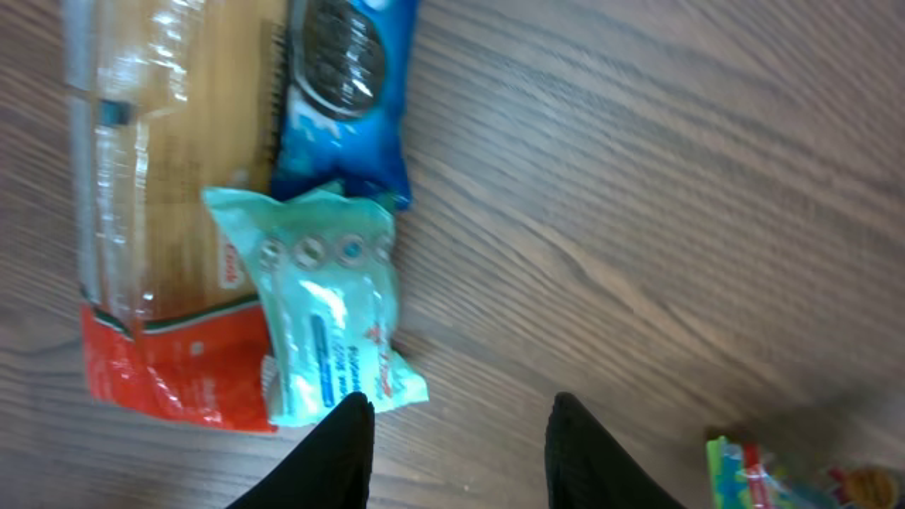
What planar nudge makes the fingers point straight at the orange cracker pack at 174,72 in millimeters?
left: 94 mm, up: 60 mm
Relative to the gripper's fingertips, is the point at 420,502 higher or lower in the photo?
lower
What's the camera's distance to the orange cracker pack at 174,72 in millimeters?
about 154 mm
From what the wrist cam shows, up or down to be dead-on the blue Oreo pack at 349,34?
up
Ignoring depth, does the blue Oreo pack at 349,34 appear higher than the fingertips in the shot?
yes
